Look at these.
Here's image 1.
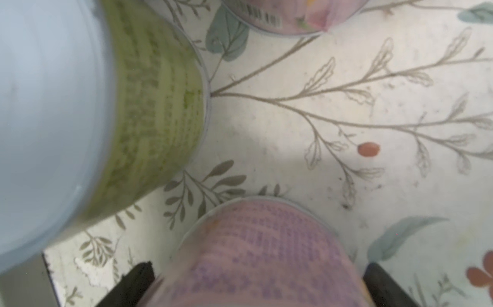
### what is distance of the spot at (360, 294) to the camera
72 mm

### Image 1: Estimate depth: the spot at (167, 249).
118 mm

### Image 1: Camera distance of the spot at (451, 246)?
99 mm

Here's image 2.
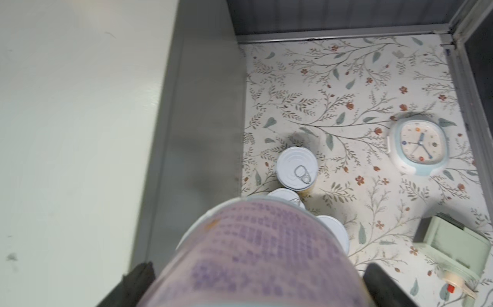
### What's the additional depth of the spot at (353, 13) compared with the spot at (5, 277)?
402 mm

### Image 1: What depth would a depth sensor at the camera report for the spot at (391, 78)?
94 mm

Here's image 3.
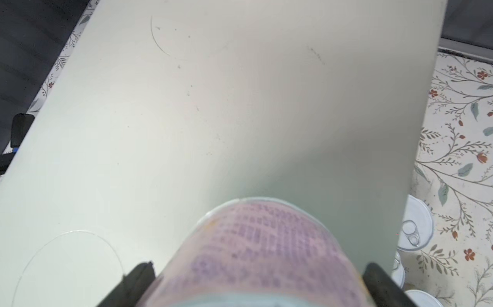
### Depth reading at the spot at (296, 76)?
139 mm

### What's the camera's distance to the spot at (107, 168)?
149 mm

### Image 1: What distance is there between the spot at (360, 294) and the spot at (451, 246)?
54 mm

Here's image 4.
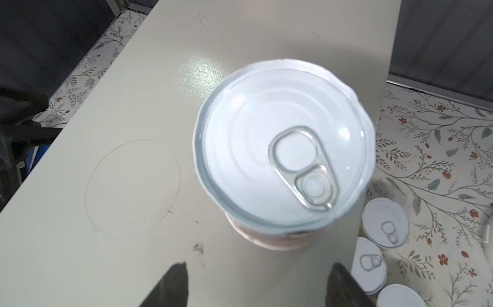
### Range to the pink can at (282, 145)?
107 mm

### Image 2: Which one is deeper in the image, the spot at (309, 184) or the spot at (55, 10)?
The spot at (309, 184)

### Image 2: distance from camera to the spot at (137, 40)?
223 mm

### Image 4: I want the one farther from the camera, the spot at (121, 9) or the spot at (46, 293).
The spot at (121, 9)

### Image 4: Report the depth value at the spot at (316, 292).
141 mm

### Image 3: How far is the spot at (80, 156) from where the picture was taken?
153 mm

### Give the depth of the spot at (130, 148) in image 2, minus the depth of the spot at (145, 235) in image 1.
72 mm

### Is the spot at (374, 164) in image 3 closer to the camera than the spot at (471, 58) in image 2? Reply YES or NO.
YES

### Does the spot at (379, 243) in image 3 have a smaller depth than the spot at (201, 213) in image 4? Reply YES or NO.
YES

